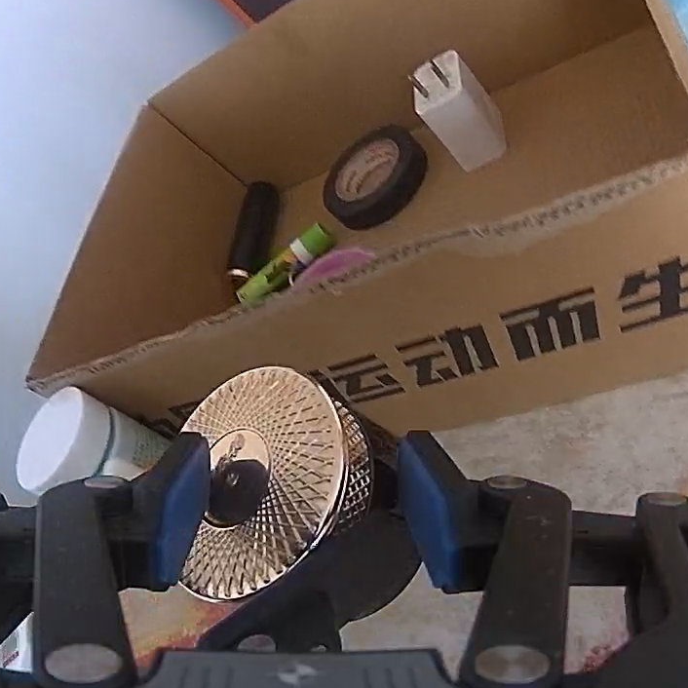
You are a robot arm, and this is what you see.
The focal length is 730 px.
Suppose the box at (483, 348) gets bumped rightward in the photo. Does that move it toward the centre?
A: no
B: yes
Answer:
A
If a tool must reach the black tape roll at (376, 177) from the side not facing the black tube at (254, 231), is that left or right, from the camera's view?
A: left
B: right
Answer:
B
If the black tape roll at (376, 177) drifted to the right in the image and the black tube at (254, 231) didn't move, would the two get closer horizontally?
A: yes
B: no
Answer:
B
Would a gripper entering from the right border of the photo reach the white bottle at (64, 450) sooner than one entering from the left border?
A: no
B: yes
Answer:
A
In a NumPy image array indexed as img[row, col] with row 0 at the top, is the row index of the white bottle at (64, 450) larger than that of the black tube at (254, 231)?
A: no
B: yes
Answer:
B
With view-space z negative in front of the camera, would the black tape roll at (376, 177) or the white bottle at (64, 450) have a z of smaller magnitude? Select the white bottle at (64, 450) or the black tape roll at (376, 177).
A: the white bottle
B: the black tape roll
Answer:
A
